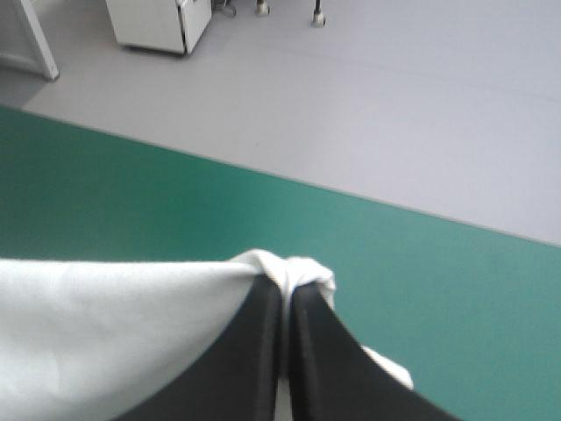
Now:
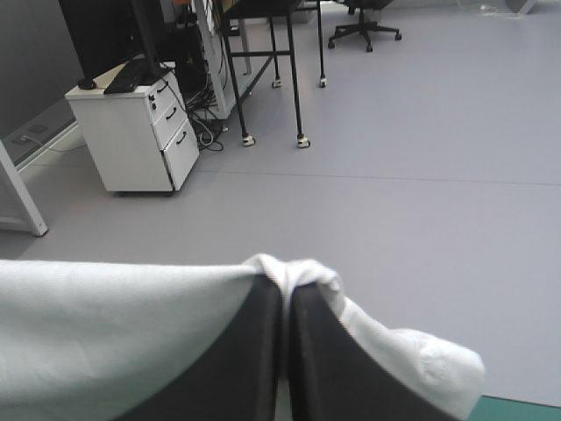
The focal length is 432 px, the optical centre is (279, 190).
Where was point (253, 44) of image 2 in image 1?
out of view
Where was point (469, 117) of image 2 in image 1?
[486, 19]
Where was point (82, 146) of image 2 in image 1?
out of view
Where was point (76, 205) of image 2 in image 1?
[86, 53]
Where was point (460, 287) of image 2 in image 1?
[446, 172]
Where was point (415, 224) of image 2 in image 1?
[416, 115]
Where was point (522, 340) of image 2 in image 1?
[490, 220]
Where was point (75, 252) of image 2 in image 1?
[89, 98]
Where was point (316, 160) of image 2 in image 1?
[329, 40]
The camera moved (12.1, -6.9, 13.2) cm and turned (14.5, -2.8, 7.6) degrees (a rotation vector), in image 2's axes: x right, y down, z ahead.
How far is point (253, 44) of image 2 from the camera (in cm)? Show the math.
Same point in image 1: out of view, so can't triangulate
Estimated depth ≈ 333.3 cm
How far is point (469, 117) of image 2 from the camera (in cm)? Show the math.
Same point in image 1: (486, 19)
Lens distortion: small
Without the rotation = (486, 19) rotated by (-14.5, 2.8, -7.6) degrees = (480, 108)
Parallax in x = 480 - 469 = 11 px
Pixels from centre = 480 - 279 = 201 px
Depth = (focal length × move right - pixels from centre × move ahead) / parallax = (432 × 12.1 - 201 × 13.2) / 11 = (5227.2 - 2653.2) / 11 = 2574 / 11 = 234.0 cm
